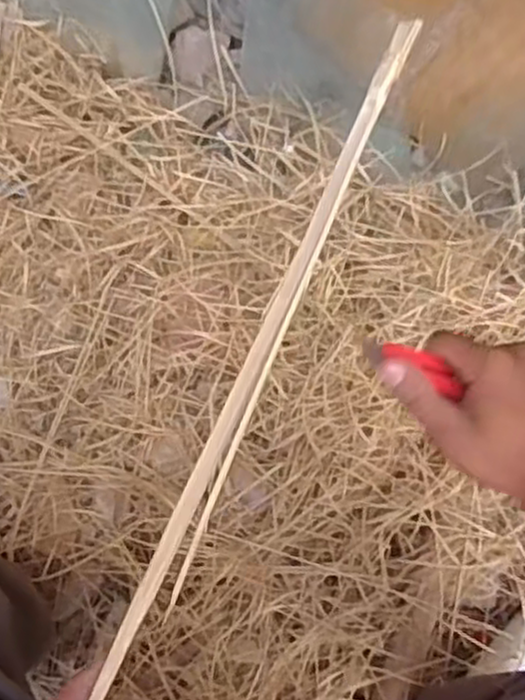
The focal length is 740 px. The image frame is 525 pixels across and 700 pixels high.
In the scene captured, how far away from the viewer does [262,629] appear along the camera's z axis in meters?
0.84

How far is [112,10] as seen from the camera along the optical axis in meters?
1.16

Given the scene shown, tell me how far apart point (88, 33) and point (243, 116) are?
0.29 m

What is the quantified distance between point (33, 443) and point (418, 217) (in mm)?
607

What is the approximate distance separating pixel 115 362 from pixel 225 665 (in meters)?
0.41

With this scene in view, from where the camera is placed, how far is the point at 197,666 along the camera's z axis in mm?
826

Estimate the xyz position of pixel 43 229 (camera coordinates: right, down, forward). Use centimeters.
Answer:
(-31.5, -16.5, 106.7)

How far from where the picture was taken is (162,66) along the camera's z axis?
117.5 cm

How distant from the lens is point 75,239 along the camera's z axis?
1.06m

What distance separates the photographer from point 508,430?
0.43 m

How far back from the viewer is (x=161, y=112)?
1.13 metres

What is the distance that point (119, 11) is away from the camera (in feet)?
3.78

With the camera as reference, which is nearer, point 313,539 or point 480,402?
point 480,402

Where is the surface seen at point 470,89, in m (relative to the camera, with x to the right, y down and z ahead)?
(0.267, -0.331, 1.077)

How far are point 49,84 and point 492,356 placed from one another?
96.0cm

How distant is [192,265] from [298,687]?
0.56m

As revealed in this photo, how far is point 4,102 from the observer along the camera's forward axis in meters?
1.16

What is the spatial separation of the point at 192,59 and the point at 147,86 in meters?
0.09

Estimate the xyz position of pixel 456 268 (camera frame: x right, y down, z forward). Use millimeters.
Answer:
(242, -95, 1006)
